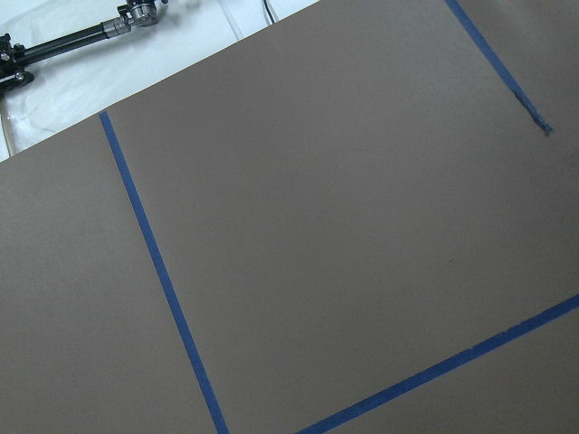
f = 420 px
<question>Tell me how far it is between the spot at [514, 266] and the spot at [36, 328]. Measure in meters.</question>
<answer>0.474 m</answer>
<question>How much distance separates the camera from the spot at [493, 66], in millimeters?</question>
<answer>434 mm</answer>
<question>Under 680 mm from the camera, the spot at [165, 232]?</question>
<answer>Yes</answer>
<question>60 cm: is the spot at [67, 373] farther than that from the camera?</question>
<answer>No</answer>
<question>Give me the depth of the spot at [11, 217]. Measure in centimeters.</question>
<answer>46.6 cm</answer>
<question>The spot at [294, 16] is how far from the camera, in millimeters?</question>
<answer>479 mm</answer>
